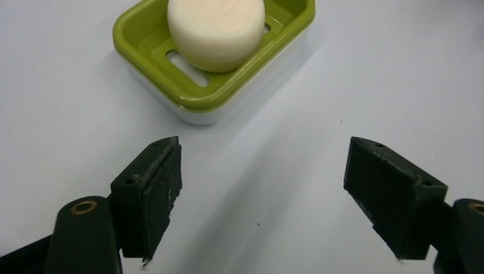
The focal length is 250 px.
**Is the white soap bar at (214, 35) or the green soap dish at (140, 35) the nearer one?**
The white soap bar.

